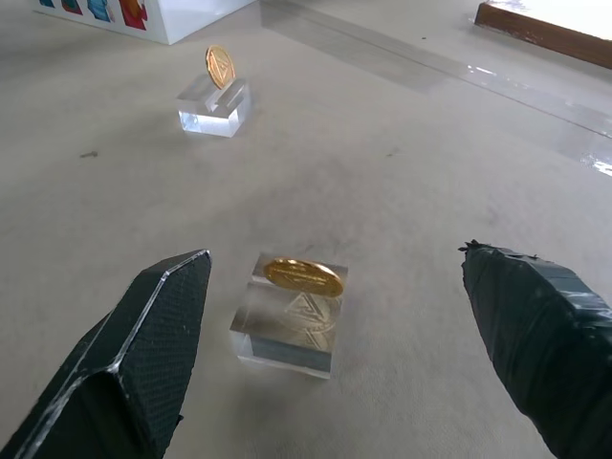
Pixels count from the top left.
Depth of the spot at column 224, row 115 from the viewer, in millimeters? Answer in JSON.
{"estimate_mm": 195}
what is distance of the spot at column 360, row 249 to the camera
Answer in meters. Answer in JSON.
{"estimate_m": 0.151}
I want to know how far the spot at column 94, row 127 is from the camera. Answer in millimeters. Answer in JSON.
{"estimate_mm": 210}
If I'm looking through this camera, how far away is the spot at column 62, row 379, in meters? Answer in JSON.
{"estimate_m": 0.057}
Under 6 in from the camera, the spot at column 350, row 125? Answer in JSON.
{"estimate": false}
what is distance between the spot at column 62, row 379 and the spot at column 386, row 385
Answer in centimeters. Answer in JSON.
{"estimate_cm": 8.9}
